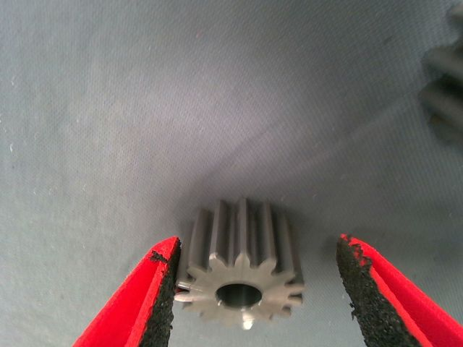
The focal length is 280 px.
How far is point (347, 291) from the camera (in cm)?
8.6
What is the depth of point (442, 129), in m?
0.08
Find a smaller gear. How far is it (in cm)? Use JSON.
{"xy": [243, 278], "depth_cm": 7.8}
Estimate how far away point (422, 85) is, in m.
0.07
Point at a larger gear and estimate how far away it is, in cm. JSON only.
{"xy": [447, 91], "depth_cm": 7.2}
